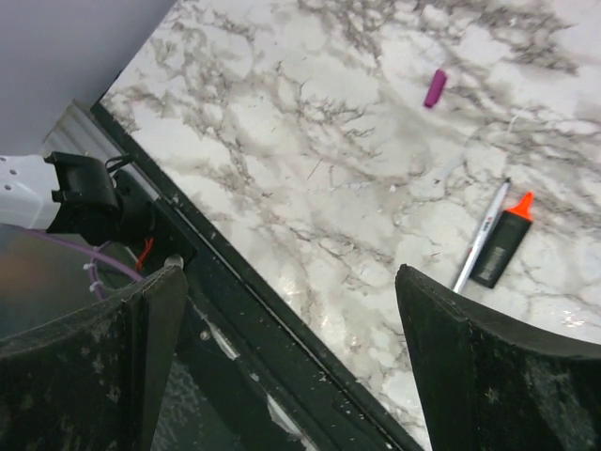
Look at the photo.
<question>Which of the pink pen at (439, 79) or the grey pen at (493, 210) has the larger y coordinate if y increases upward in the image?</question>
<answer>the pink pen</answer>
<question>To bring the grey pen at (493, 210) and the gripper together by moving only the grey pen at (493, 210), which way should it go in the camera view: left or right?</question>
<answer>left</answer>
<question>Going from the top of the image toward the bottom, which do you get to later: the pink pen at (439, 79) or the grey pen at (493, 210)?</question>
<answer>the grey pen</answer>
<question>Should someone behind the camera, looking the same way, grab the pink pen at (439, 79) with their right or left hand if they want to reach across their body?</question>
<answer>left</answer>
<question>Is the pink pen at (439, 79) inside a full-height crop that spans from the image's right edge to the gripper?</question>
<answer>yes</answer>
